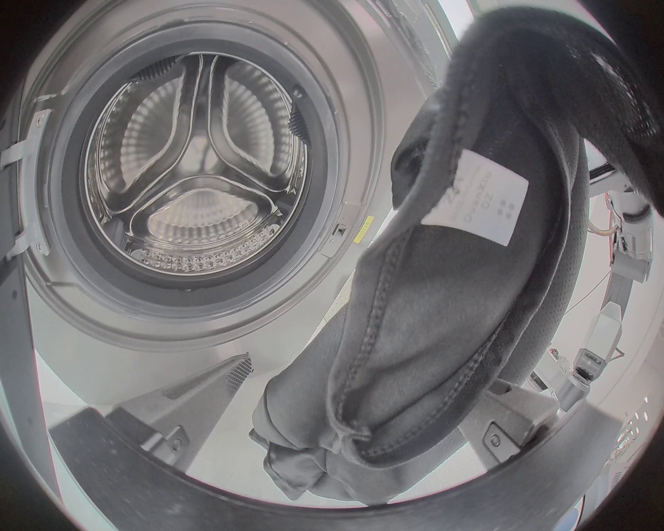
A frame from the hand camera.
* **lens-to-drum at (x=192, y=172) distance (m):** 0.302
* **pixel (x=274, y=301) depth from viewpoint (m):** 0.288
* **pixel (x=388, y=120) depth (from camera) (m):** 0.191
